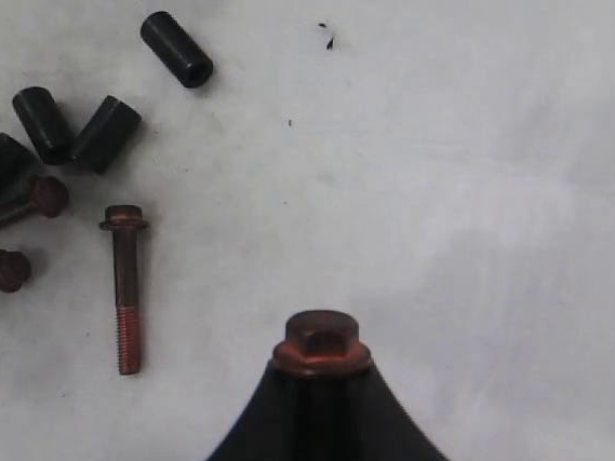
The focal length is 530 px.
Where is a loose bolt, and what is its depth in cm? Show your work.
Pixel: (128, 286)
Edges: (124, 205), (124, 375)
Apparent span = 375 - 205 = 170 px
Actual span ≈ 7.2 cm
Depth = focal length * actual span / apparent span = 530 * 7.2 / 170 = 22.4 cm
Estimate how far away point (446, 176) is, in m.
0.229
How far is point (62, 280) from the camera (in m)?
0.236
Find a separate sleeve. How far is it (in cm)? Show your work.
Pixel: (176, 49)
Edges: (163, 62), (190, 37)
Apparent span = sqrt((190 - 163)^2 + (62 - 37)^2) = 37 px
Actual span ≈ 1.7 cm
Depth = focal length * actual span / apparent span = 530 * 1.7 / 37 = 24.4 cm
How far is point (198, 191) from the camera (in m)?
0.238
